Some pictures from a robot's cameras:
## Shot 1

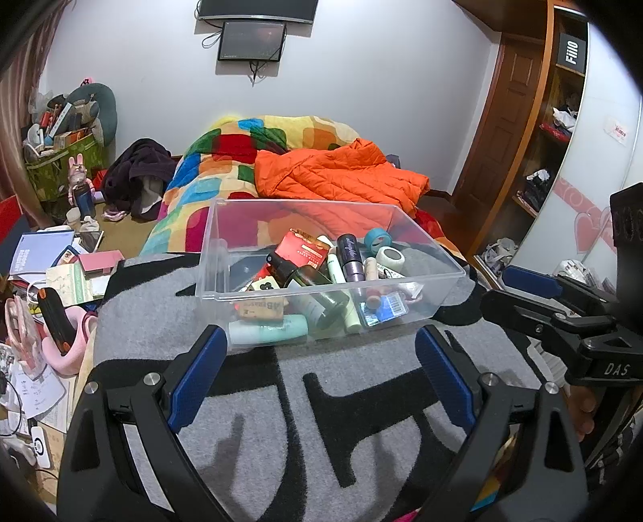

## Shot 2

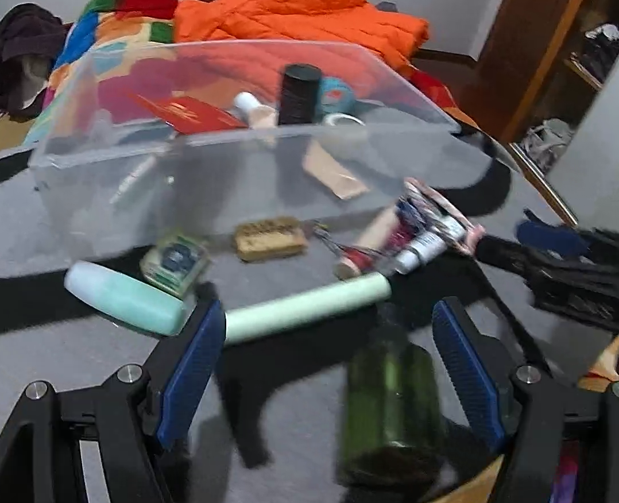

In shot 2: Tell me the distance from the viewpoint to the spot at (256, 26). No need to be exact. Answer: ~52 centimeters
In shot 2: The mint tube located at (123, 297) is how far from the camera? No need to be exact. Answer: ~16 centimeters
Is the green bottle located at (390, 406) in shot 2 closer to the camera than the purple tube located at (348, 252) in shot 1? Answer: yep
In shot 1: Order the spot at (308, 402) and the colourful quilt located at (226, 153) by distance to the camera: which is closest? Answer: the spot at (308, 402)
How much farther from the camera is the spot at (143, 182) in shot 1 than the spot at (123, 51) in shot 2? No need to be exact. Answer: 48 centimeters
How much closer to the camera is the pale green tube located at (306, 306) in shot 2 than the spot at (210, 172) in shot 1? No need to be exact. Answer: 49 centimeters
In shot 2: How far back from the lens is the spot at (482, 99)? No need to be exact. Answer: ~193 centimeters
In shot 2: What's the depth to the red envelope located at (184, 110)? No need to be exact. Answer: ~21 centimeters
